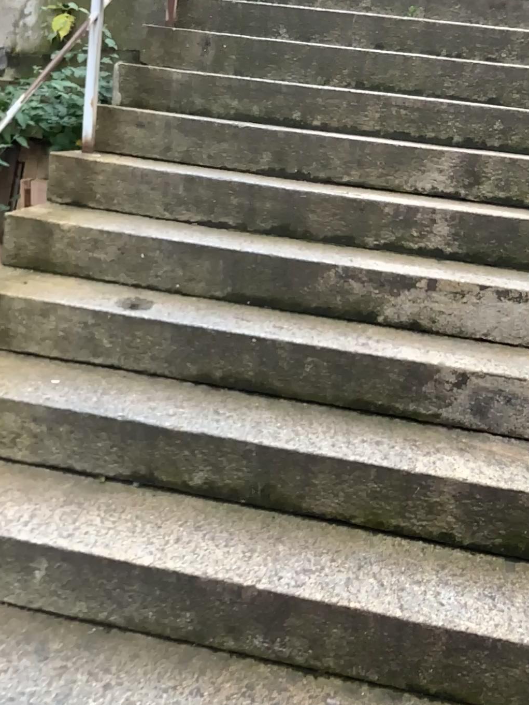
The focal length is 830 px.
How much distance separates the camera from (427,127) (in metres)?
3.16

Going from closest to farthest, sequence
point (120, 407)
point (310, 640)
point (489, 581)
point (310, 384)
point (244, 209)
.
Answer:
point (310, 640)
point (489, 581)
point (120, 407)
point (310, 384)
point (244, 209)

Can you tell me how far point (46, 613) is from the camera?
1746 millimetres

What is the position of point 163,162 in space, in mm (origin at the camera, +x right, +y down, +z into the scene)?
(-368, -689, 3008)

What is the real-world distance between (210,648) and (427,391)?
86 centimetres

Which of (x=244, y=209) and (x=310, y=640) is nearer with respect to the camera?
(x=310, y=640)

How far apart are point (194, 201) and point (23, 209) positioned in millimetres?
556

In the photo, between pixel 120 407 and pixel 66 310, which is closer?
pixel 120 407

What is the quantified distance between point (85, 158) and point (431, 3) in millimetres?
1978

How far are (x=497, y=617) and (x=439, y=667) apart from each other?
15 centimetres

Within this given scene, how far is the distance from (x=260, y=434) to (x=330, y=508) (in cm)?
24

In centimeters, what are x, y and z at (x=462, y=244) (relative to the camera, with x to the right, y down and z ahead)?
(63, -35, 268)

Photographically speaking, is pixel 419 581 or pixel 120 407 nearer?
pixel 419 581

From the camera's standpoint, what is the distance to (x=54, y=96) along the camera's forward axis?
372 cm

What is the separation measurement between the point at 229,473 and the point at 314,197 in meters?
1.16

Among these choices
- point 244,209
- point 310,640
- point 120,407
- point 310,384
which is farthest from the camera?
point 244,209

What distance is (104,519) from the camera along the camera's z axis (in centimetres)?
183

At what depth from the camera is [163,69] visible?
3.35 meters

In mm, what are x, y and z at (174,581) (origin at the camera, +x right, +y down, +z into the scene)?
(-184, 469, 1707)

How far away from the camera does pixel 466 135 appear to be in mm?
3135

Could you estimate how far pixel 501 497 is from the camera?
1891 millimetres

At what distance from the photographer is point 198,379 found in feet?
7.38

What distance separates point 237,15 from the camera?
3772mm
